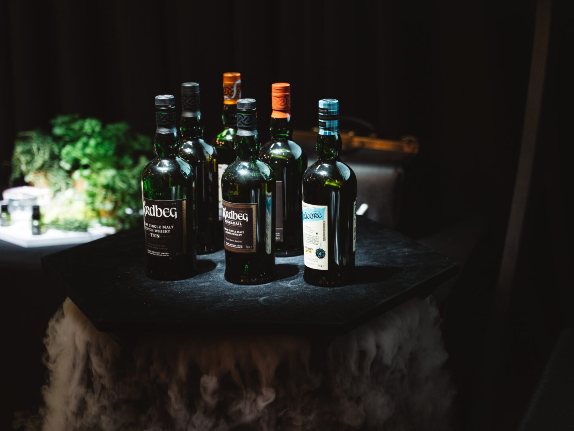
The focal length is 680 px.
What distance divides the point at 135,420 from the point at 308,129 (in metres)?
1.42

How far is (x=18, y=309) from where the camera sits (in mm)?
1868

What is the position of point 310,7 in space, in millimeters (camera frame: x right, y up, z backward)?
(76, 669, -2175)

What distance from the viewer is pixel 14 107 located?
9.04 feet

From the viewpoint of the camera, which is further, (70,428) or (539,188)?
(539,188)

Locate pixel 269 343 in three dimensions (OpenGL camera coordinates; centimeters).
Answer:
(-3, -20, -105)

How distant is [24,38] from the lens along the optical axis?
2.62m

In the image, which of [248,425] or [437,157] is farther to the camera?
[437,157]

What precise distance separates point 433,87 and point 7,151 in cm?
173

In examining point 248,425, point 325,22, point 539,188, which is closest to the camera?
point 248,425

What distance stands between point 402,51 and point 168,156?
120cm

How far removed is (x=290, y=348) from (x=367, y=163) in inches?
39.7

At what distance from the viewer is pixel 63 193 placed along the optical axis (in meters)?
2.16

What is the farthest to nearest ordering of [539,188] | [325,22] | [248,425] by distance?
[325,22] → [539,188] → [248,425]

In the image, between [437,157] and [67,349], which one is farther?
[437,157]

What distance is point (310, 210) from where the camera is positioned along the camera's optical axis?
1101mm

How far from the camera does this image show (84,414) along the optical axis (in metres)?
1.12

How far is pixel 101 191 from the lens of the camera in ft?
6.85

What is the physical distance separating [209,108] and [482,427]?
1359 millimetres

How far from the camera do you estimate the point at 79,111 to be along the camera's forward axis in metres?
2.63

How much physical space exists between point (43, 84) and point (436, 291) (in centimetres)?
184

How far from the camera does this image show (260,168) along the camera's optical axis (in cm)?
111

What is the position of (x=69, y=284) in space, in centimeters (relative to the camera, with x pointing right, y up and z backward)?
(-37, -12, -115)
